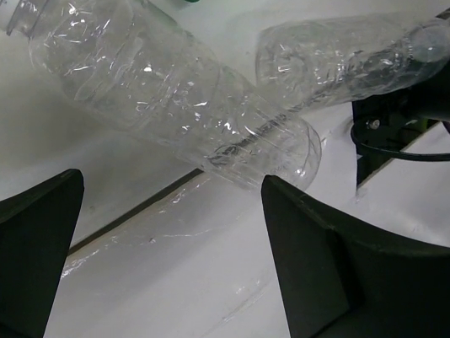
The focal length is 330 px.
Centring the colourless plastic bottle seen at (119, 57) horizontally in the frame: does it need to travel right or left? Right
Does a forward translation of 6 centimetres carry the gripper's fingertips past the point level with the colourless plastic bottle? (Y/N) N
